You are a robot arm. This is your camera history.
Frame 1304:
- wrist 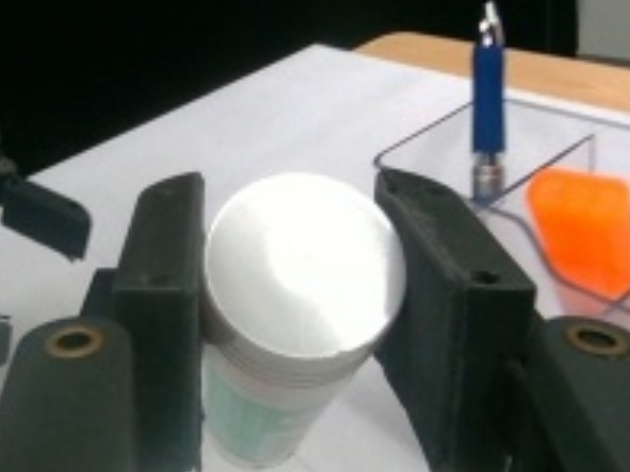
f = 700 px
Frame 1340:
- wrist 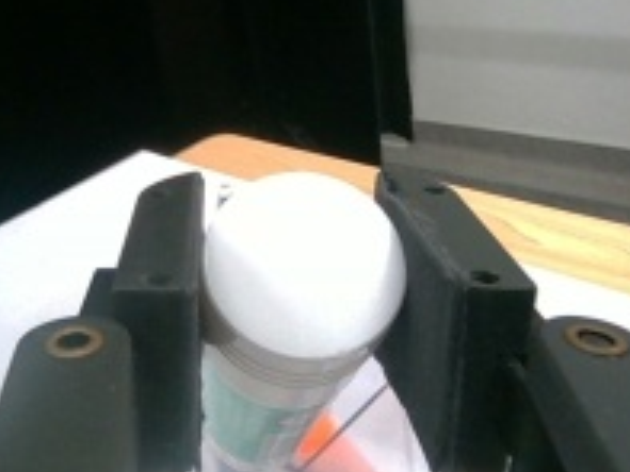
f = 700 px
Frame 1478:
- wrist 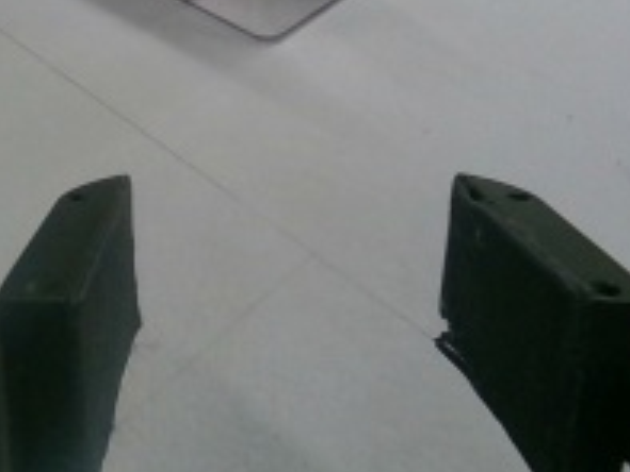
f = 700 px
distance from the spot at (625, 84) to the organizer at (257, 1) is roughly 12.6 cm
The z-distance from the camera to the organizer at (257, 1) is 24.2 cm.
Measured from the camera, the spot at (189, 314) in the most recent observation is 17.4 cm away.
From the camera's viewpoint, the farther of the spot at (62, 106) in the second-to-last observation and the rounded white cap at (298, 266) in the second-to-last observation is the spot at (62, 106) in the second-to-last observation.
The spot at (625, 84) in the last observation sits 23.8 cm from the camera.
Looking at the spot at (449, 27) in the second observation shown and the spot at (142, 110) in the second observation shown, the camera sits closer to the spot at (142, 110) in the second observation shown.
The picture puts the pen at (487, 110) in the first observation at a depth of 25.1 cm.
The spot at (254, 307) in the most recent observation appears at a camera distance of 17.6 cm.
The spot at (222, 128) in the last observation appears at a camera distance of 21.7 cm.
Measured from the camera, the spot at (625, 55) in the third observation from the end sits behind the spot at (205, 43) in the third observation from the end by 53.2 cm.
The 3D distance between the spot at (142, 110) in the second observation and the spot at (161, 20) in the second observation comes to 19.0 cm.
